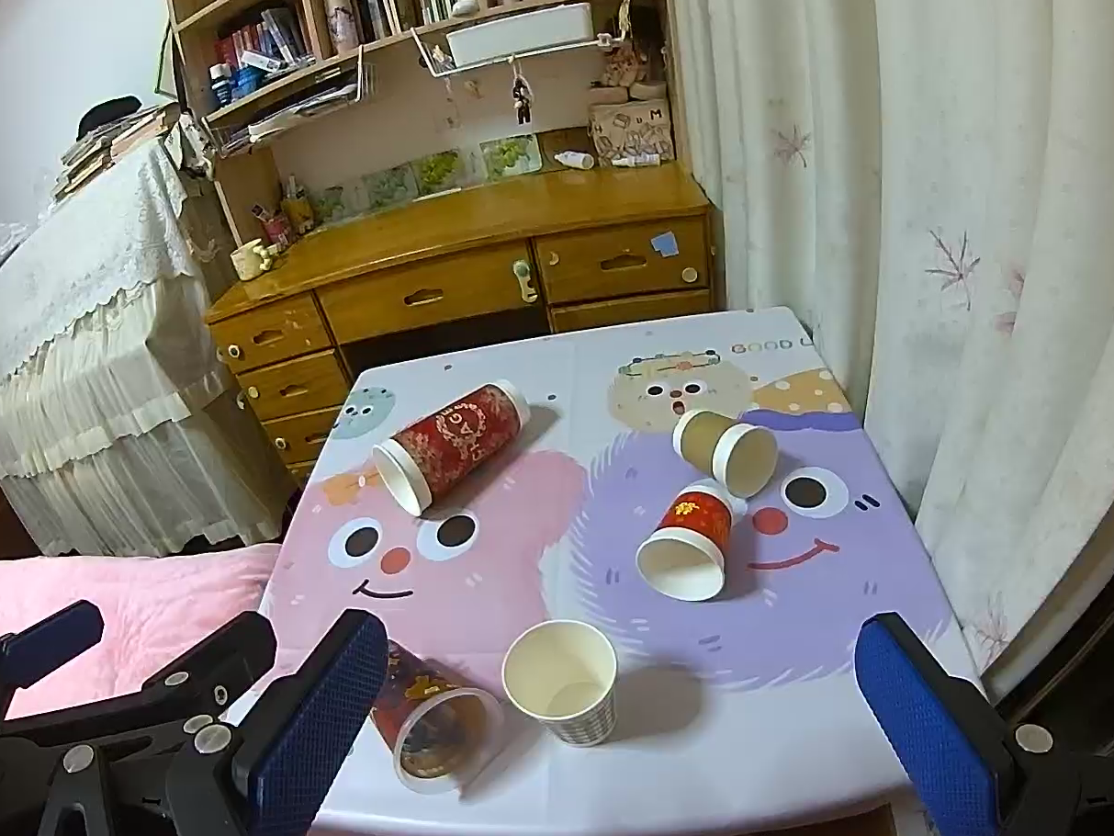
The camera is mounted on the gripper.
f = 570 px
1. Scanning the image column by column from right to left, which do you reach first, the tan cup seen at (737, 455) or the small red cup seen at (421, 463)?
the tan cup
2. To start with the rightmost of the two items in the image, which should the arm pick up, the small red cup seen at (421, 463) or the wooden dresser?
the wooden dresser
3. Considering only the small red cup seen at (421, 463) and the wooden dresser, is the small red cup seen at (421, 463) in the background or the foreground?
the foreground
